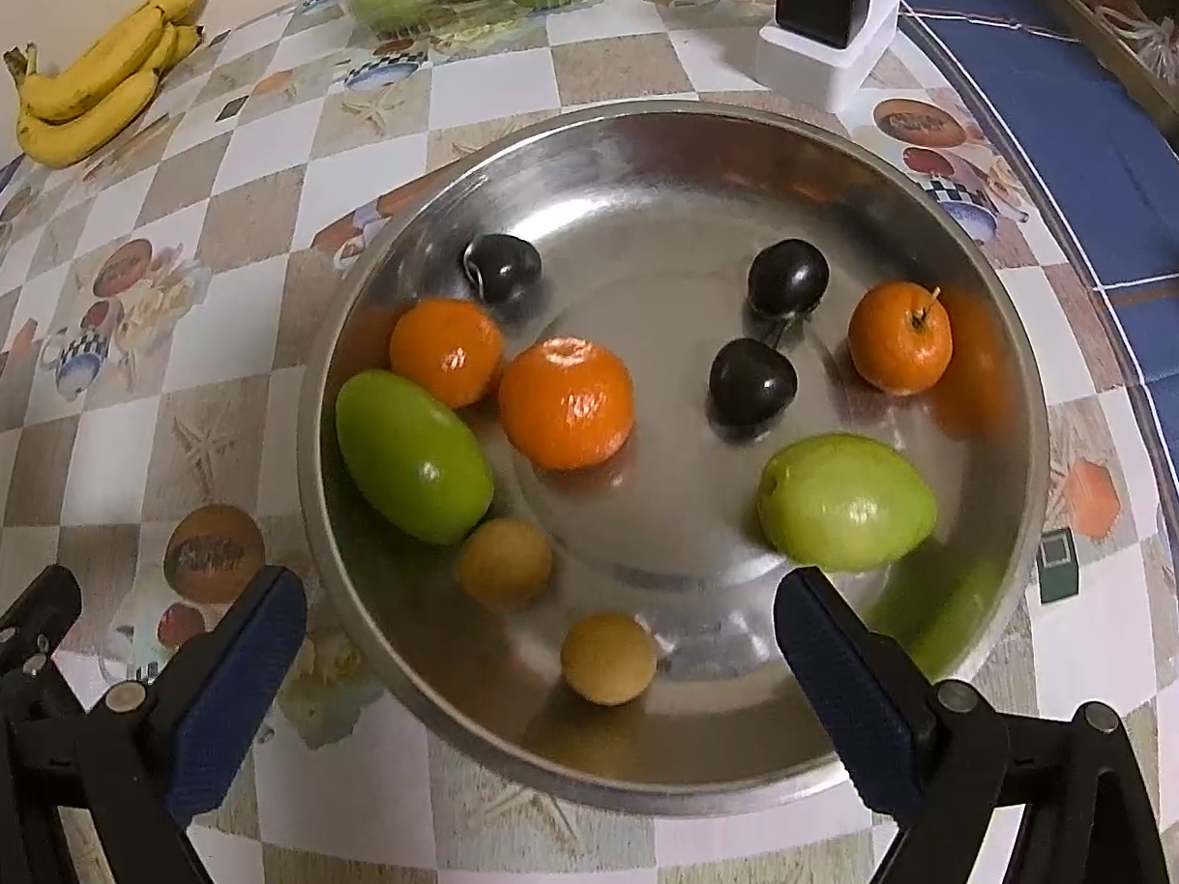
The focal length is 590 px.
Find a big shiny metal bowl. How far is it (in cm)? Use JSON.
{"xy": [733, 197], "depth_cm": 21.3}
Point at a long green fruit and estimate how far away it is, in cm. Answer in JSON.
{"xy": [414, 456], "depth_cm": 16.1}
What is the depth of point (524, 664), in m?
0.16
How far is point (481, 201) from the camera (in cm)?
21.3
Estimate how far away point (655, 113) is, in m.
0.20
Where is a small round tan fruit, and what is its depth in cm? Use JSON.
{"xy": [609, 659], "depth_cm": 14.6}
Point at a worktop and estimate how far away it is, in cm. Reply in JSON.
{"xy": [366, 845], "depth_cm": 14.6}
